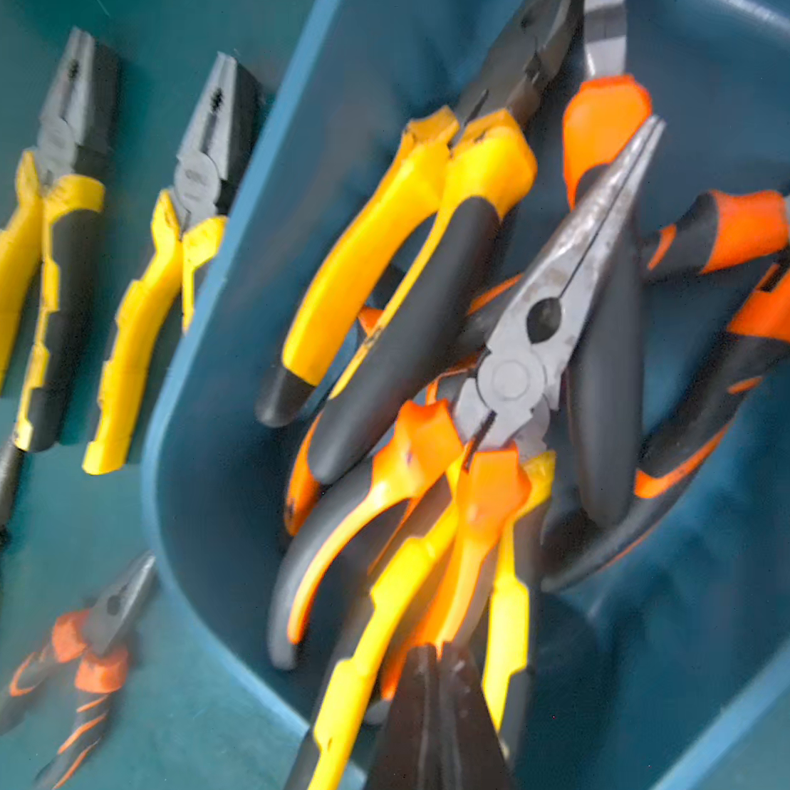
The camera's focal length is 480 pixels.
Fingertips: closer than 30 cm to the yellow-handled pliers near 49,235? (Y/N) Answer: Y.
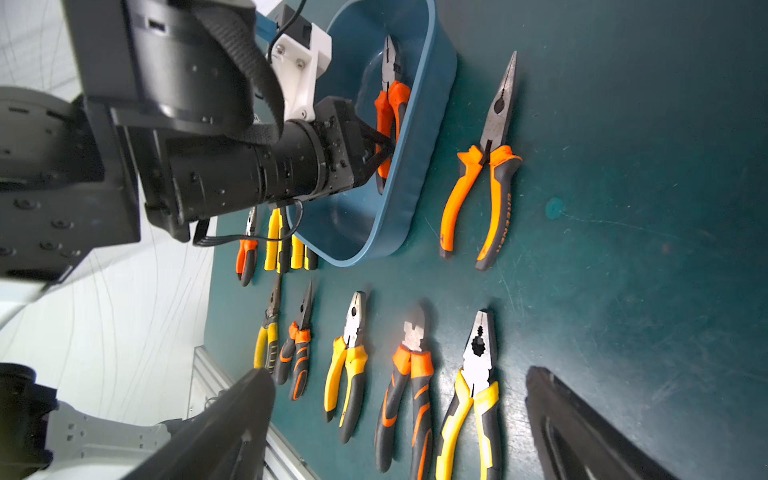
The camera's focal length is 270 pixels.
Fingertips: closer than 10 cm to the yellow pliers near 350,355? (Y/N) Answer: N.
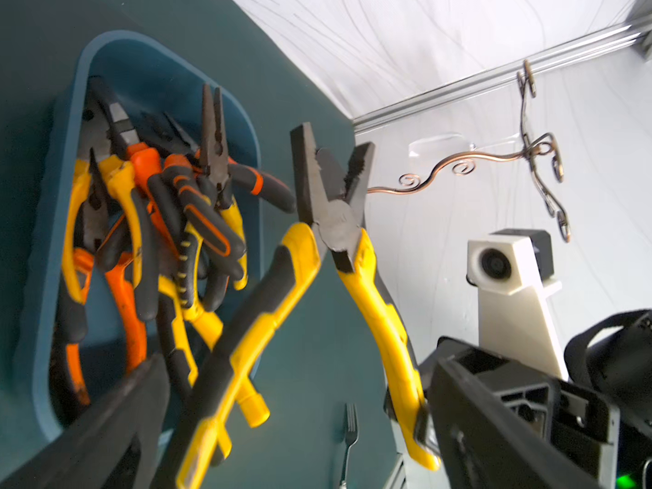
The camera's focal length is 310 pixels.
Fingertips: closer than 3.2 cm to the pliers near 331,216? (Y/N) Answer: N.
